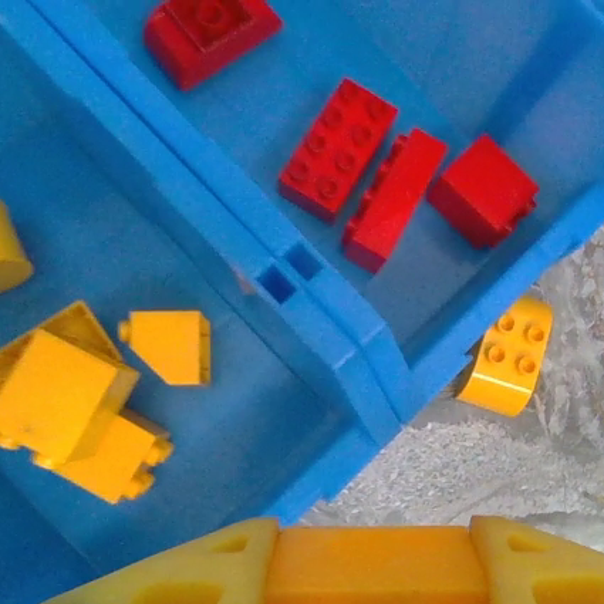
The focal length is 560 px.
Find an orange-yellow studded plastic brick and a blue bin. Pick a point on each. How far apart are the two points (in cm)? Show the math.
Orange-yellow studded plastic brick: pixel (515, 344), depth ≈ 27.1 cm
Blue bin: pixel (71, 162), depth ≈ 26.9 cm
Gap across the image ≈ 23.3 cm
Depth gap = 27.1 - 26.9 = 0.2 cm
Total distance = √(gap across the image² + depth gap²) = √(23.3² + 0.2²) = 23.3 cm
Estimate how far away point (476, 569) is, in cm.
7.6
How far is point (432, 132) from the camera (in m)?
0.295
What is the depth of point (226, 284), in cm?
25.5
